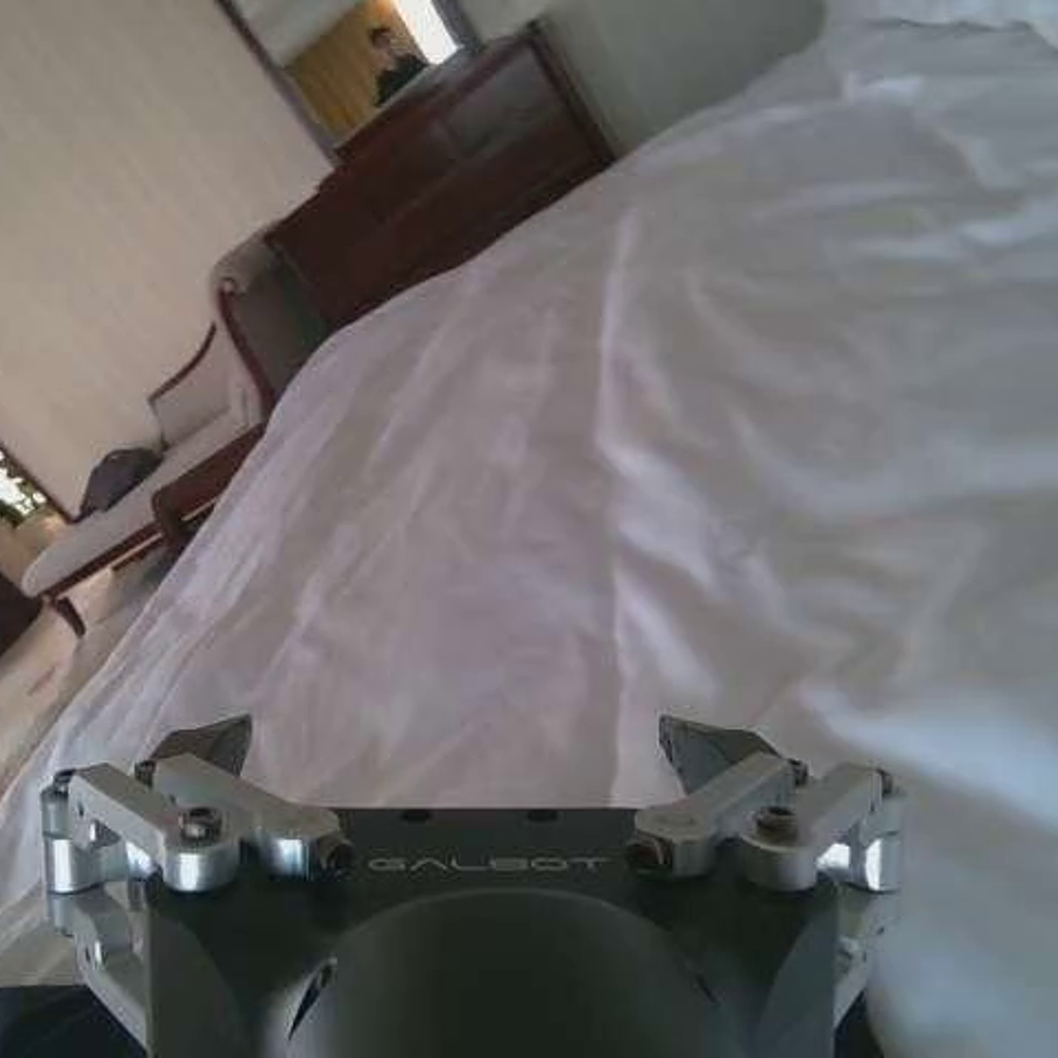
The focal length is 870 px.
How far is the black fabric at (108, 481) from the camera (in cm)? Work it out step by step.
Actual size ≈ 39.5 cm
Edge pixels: (82, 504), (146, 450)
Apparent size = √((146 - 82)² + (504 - 450)²) = 84 px
Distance from the camera = focal length · actual size / apparent size = 870 · 39.5 / 84 = 409.1 cm
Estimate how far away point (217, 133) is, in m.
3.37
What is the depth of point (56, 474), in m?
4.43
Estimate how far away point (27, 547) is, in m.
5.18
